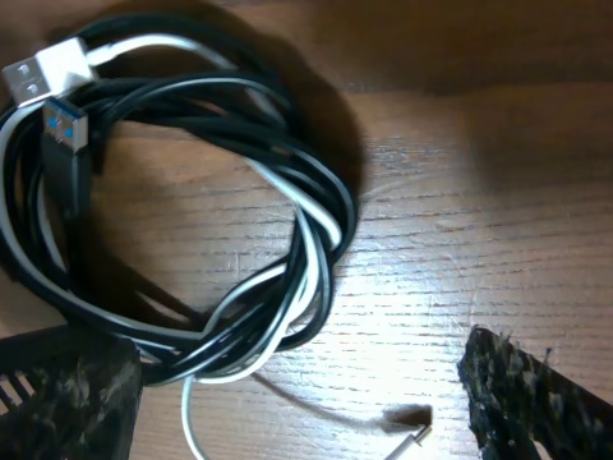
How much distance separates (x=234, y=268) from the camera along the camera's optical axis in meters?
0.151

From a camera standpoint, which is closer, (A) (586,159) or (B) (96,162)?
(A) (586,159)

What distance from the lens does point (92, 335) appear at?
153 millimetres

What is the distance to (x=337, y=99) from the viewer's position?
4.82 inches

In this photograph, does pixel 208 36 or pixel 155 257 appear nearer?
pixel 208 36

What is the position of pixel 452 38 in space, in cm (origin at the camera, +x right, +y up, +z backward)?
(3.9, 5.1, -11.1)

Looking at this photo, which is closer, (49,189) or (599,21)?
(599,21)

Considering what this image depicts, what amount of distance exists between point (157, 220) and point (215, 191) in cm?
2.7

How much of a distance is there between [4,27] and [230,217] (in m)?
0.103

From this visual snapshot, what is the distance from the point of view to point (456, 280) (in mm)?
134

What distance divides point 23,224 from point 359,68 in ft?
0.434

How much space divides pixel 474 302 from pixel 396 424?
0.060 metres

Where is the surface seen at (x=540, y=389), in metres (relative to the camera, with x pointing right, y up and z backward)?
(0.038, -0.026, -0.069)

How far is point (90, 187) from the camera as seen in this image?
145mm

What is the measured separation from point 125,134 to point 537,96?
0.128 m

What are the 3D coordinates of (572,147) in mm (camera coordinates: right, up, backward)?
(72, 22, -113)

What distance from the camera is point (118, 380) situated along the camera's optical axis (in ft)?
0.261

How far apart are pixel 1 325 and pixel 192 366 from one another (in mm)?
113

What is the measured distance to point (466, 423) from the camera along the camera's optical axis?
0.151 metres

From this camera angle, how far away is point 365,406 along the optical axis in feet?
0.523

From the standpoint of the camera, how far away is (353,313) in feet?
0.481
